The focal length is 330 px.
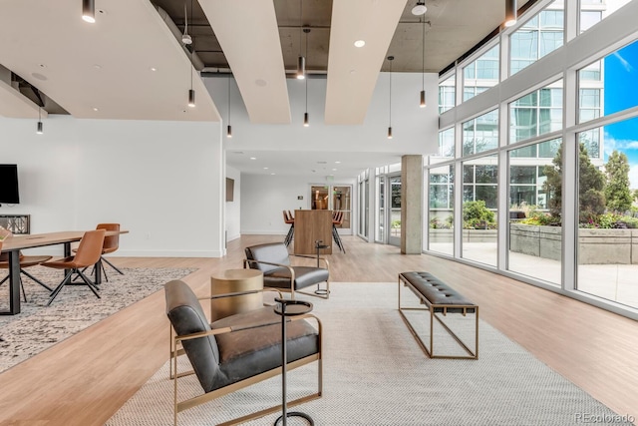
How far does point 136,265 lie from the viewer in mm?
6449

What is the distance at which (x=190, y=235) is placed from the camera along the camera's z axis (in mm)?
7559

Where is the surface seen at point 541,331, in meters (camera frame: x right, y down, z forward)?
(2.19, 1.17, 3.22)

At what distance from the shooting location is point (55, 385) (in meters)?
2.23

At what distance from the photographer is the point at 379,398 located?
6.82ft

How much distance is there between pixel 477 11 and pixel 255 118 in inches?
178

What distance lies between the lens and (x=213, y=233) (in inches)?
298

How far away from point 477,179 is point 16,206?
398 inches

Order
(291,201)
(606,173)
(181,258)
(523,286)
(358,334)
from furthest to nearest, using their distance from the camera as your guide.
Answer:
1. (291,201)
2. (181,258)
3. (523,286)
4. (606,173)
5. (358,334)

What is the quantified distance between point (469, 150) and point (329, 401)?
251 inches

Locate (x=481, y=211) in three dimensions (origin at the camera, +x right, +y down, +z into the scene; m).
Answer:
(3.29, -0.04, 6.62)

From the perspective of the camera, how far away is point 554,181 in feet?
15.9

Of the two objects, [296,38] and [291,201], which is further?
[291,201]

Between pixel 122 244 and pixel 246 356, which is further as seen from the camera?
pixel 122 244

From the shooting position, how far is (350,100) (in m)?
6.22

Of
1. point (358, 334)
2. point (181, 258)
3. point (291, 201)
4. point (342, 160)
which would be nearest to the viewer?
point (358, 334)

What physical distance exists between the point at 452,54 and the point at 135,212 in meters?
7.73

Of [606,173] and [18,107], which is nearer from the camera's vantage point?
[606,173]

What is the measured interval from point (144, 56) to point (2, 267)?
3456 millimetres

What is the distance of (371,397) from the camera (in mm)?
2090

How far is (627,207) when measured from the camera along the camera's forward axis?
12.5ft

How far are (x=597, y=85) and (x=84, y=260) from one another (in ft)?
22.7

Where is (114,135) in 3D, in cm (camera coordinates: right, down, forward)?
(-467, -177, 746)
